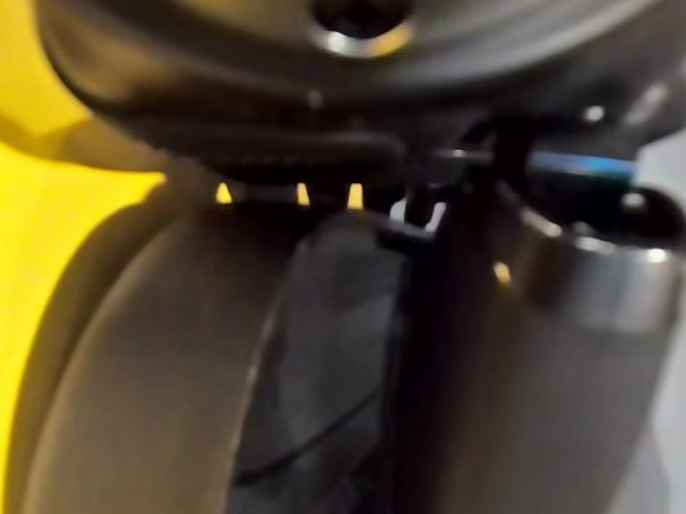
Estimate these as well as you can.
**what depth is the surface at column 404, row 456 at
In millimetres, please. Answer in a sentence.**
I'd estimate 68 mm.

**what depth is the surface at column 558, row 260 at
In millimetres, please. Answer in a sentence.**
I'd estimate 44 mm.

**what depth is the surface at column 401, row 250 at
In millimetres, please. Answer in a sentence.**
I'd estimate 103 mm.

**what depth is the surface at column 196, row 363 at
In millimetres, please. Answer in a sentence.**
I'd estimate 67 mm.

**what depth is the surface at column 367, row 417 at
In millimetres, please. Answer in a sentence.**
I'd estimate 119 mm.

